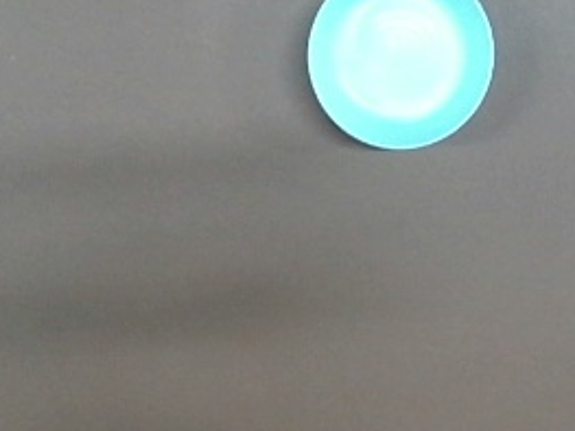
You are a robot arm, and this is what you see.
Camera distance of the point at column 370, row 156?
Answer:
About 23.6 in.
Depth of the point at column 552, row 38 from the viewer?
Answer:
About 22.4 in.
Need depth of the point at column 506, row 206 from the camera.
Answer:
About 23.5 in.
